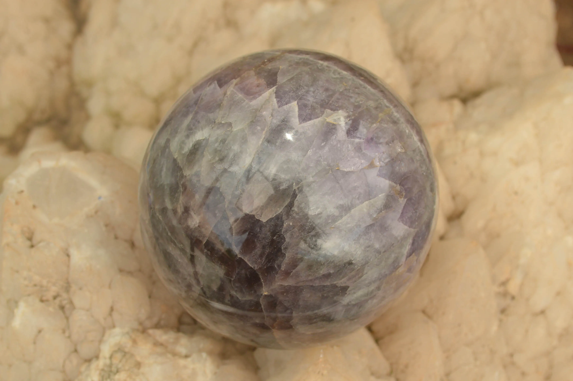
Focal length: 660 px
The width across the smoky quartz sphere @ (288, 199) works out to 6 cm.
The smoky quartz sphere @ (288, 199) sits 13 cm from the camera.
